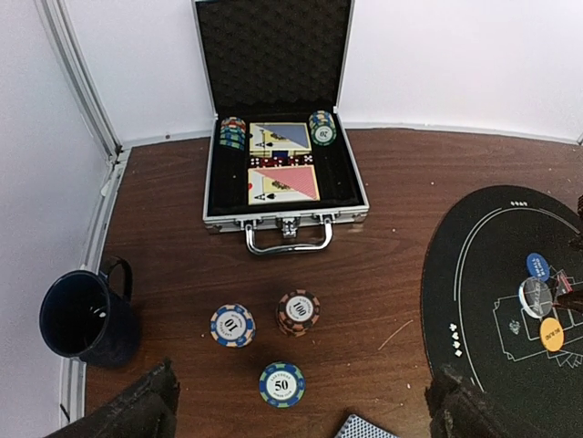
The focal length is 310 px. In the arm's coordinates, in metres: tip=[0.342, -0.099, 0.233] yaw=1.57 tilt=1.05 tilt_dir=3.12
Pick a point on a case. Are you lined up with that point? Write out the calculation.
Case: at (274, 55)
Where the gripper would land if it went straight down: (292, 409)
Offset right in the picture ≈ -0.037 m
Offset up in the picture ≈ 0.409 m
Picture right, in the arm's axes = (cos(yaw), sin(yaw)) = (cos(1.57), sin(1.57)) = (0.001, 1.000)
Picture up, in the arm's axes = (-sin(yaw), cos(yaw)) = (-1.000, 0.001)
Move = offset right × picture right + offset up × picture up = -0.037 × (0.001, 1.000) + 0.409 × (-1.000, 0.001) = (-0.409, -0.037) m
New position = tip + move = (0.342, -0.099) + (-0.409, -0.037) = (-0.067, -0.136) m
Distance to move = √((-0.409)² + (-0.037)²) = 0.411 m
Lined up (within 0.02 m)? 0.411 ≥ 0.02, so no
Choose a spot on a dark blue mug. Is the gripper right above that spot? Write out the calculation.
Dark blue mug: at (89, 324)
Where the gripper would land if it went straight down: (292, 409)
Offset right in the picture ≈ -0.243 m
Offset up in the picture ≈ 0.066 m
Picture right, in the arm's axes = (cos(yaw), sin(yaw)) = (cos(1.57), sin(1.57)) = (0.001, 1.000)
Picture up, in the arm's axes = (-sin(yaw), cos(yaw)) = (-1.000, 0.001)
Move = offset right × picture right + offset up × picture up = -0.243 × (0.001, 1.000) + 0.066 × (-1.000, 0.001) = (-0.066, -0.243) m
New position = tip + move = (0.342, -0.099) + (-0.066, -0.243) = (0.276, -0.342) m
Distance to move = √((-0.066)² + (-0.243)²) = 0.252 m
Lined up (within 0.02 m)? 0.252 ≥ 0.02, so no
